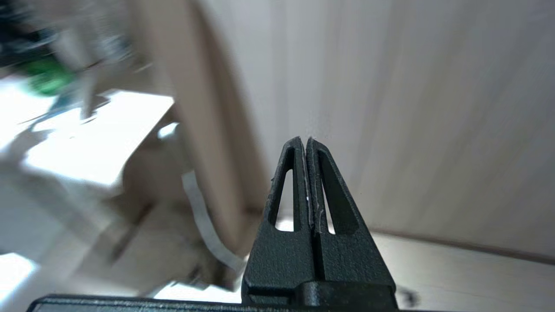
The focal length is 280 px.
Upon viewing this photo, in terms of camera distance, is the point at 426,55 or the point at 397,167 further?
the point at 397,167

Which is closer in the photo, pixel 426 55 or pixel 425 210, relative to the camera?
pixel 426 55

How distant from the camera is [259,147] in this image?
95.5cm

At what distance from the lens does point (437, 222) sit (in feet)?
2.926

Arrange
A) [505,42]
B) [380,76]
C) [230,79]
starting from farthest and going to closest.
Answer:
[230,79], [380,76], [505,42]

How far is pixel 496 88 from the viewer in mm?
535

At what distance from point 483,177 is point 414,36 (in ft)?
1.372

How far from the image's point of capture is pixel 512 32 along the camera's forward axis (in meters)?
0.462

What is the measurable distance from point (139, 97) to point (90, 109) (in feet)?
0.367

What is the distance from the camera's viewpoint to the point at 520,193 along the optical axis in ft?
2.258

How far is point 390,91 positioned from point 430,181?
313mm

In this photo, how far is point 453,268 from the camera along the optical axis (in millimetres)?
939

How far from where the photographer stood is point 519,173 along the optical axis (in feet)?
2.136

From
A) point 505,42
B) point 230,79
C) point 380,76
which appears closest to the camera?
point 505,42

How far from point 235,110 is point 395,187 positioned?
53.7cm

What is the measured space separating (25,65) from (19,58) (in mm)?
18

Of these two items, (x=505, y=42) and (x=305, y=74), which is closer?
(x=505, y=42)

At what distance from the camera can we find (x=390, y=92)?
625mm

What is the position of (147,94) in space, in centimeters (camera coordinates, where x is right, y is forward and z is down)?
(-28.8, 61.0, -13.8)

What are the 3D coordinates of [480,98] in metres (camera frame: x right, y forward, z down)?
(0.409, 0.560, -0.120)

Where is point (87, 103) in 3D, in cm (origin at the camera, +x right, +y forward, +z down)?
(-43.1, 62.5, -12.2)

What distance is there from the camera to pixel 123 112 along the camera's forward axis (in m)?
0.585

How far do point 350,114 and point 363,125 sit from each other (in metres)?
0.047
